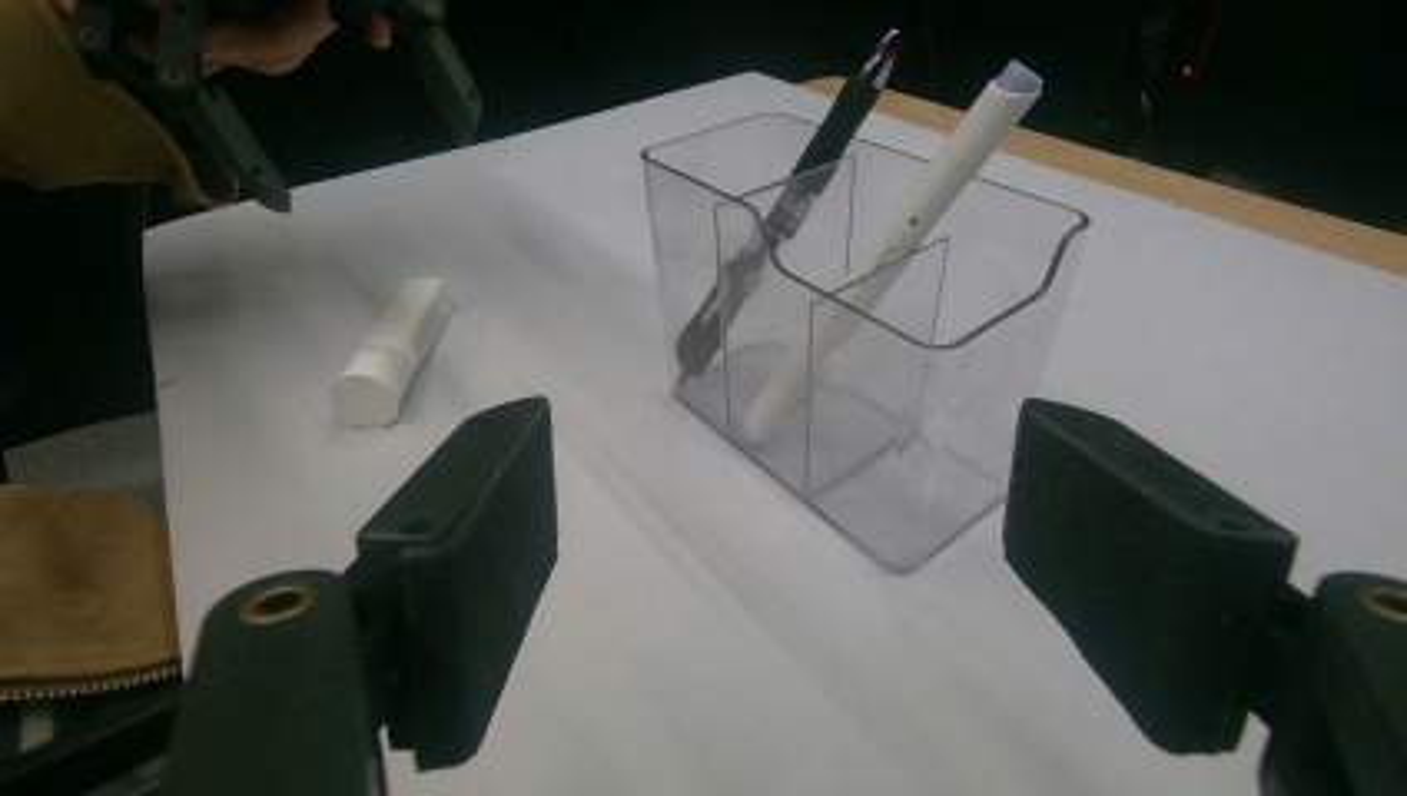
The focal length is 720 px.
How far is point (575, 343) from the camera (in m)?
0.337
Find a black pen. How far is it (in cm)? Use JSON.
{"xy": [798, 200], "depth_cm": 23.6}
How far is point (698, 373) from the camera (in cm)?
27.0
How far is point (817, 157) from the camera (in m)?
0.239
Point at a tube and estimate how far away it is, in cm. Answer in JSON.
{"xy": [396, 353], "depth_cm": 30.3}
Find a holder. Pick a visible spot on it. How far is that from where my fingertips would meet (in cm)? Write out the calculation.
Where the fingertips would meet: at (760, 440), depth: about 11.2 cm
Holder: at (997, 333), depth: about 17.8 cm
Ahead = object depth - fingertip depth = 17.8 - 11.2 = 6.6 cm
Right of the fingertips: about 6.4 cm
Down from the fingertips: about -2.2 cm
Distance = sqrt(ahead^2 + right^2 + down^2) = sqrt(6.6^2 + 6.4^2 + (-2.2)^2) = 9.5 cm
